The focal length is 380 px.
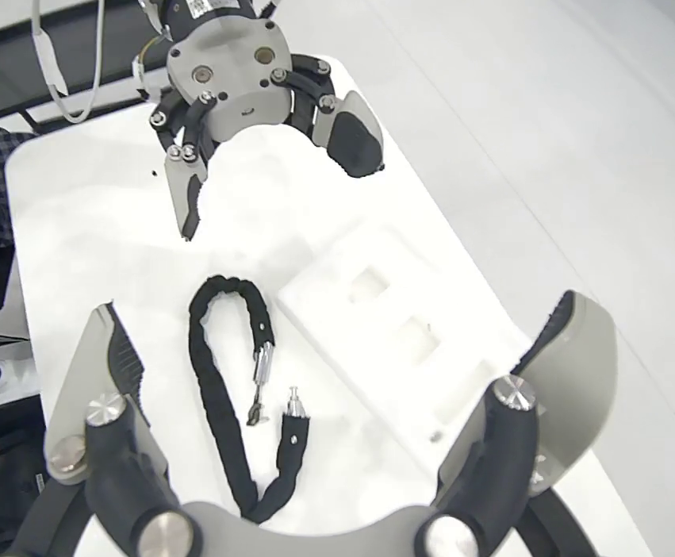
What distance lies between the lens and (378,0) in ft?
5.353

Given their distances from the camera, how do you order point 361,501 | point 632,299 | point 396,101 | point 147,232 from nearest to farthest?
1. point 361,501
2. point 147,232
3. point 632,299
4. point 396,101

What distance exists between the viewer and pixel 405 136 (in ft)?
4.419

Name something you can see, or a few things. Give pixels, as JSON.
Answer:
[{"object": "chain", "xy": [209, 370]}]

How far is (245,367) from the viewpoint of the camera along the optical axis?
476mm

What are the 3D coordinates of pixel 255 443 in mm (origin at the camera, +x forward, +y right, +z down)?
(442, -100, 196)

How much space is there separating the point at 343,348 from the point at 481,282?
8.44 inches

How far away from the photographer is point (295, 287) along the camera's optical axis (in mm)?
479

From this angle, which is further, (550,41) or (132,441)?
(550,41)

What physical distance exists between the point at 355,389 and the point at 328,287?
0.430 ft

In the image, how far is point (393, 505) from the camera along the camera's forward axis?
1.399 ft

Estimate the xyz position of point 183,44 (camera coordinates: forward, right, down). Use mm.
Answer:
(221, -94, -142)

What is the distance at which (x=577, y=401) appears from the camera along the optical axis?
0.257 feet

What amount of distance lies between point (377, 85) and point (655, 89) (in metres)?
1.190

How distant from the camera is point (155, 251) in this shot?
0.523 m

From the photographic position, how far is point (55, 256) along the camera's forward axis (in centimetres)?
50.7

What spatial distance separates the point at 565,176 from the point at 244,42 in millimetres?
1412

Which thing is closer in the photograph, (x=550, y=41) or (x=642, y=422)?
(x=642, y=422)
